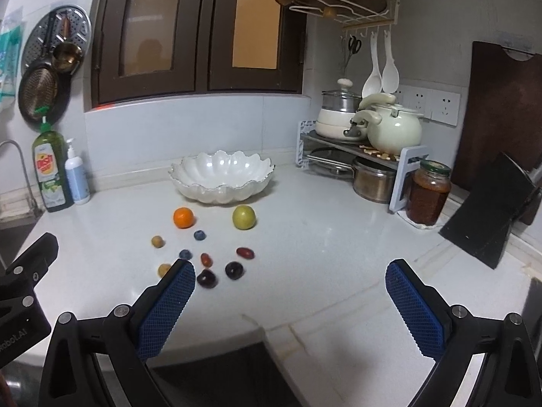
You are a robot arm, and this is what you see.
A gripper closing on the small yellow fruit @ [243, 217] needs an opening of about 47 mm.
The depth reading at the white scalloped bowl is 679 mm.
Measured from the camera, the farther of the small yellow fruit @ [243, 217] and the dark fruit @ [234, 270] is the small yellow fruit.
